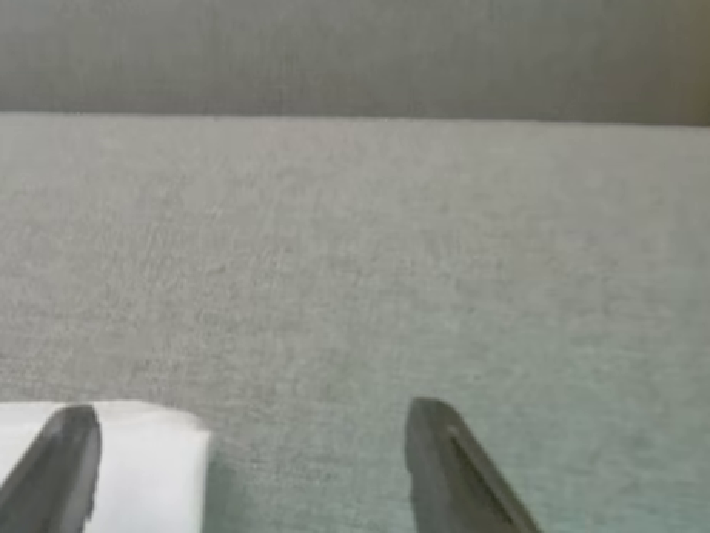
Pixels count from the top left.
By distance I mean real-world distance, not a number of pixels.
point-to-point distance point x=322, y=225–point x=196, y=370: 5cm
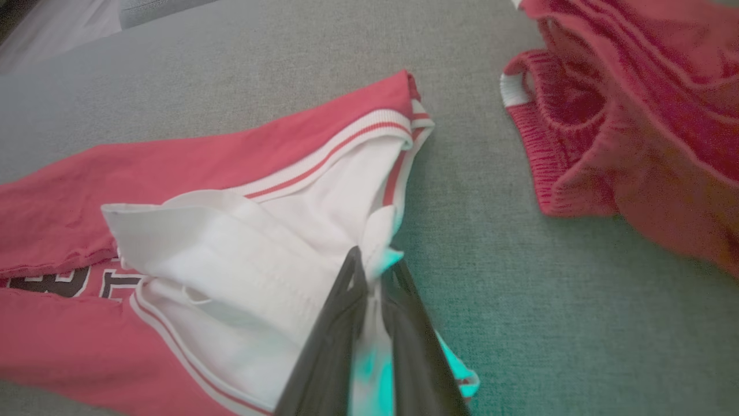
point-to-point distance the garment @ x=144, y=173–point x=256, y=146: 8cm
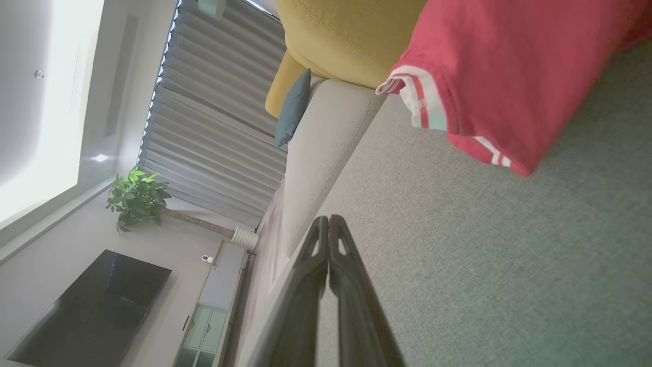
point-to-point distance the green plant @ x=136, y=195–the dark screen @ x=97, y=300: 135cm
